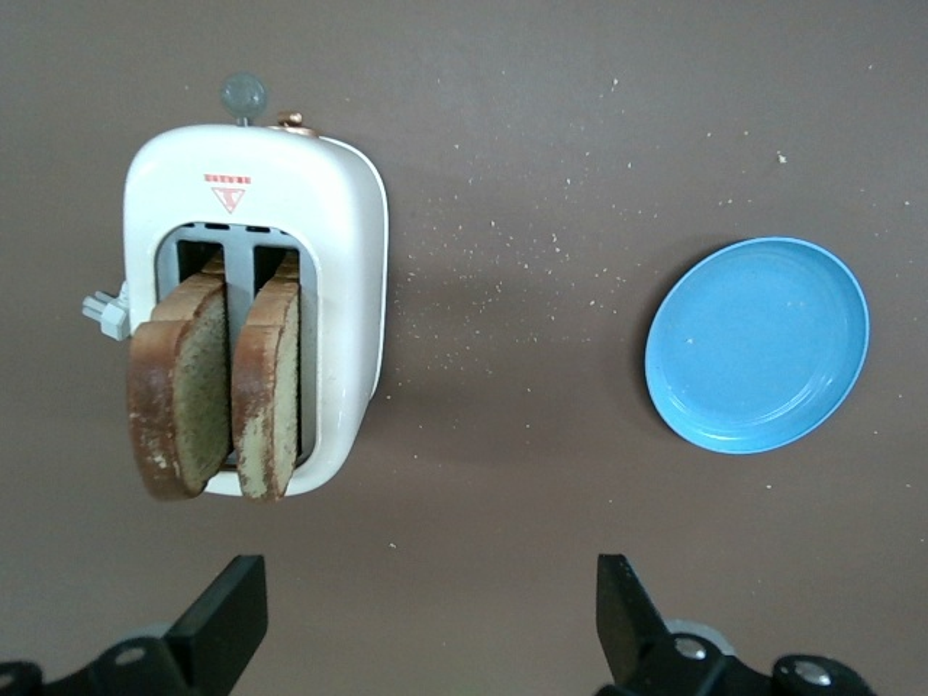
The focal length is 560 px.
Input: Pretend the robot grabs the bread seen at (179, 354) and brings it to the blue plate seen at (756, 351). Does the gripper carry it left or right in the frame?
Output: Right.
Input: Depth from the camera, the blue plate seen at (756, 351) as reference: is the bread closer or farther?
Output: Closer.
